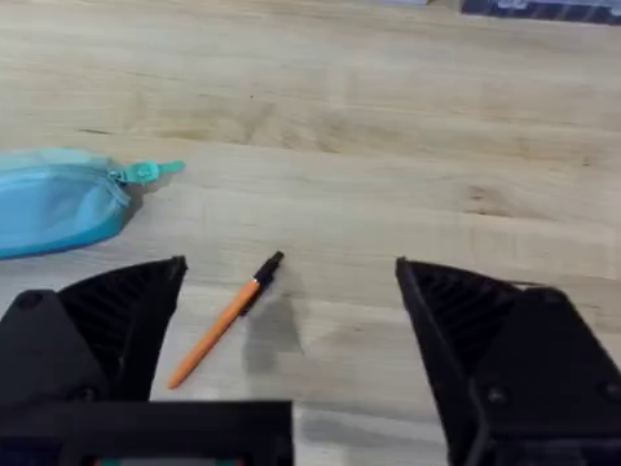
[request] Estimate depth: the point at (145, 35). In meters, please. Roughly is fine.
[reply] 0.47 m
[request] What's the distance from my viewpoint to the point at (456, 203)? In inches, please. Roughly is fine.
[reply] 17 in
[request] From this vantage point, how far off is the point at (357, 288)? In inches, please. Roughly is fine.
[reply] 16 in
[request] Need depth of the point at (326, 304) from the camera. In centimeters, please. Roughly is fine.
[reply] 41 cm
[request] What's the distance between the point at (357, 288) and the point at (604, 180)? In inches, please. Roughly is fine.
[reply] 10 in
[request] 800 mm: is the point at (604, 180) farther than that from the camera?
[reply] no
